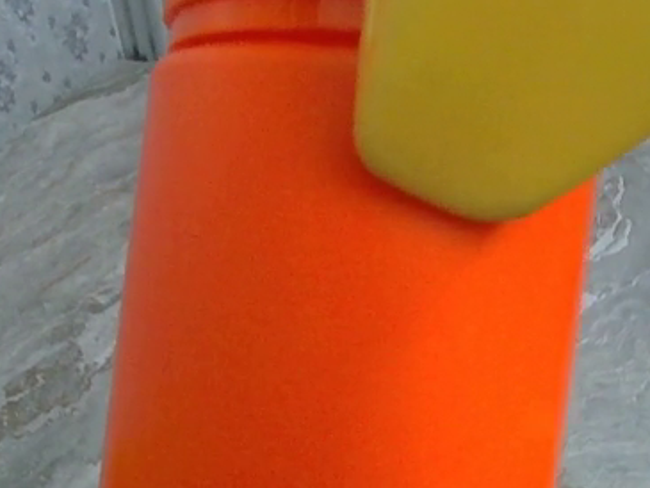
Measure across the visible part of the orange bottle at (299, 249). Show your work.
Actual span ~ 4.7 cm
Endpoints: (133, 229), (579, 284)
Apparent span = sqrt((579 - 133)**2 + (284 - 229)**2) = 449 px
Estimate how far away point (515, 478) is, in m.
0.07
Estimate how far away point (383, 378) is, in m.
0.06
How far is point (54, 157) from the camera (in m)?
0.61
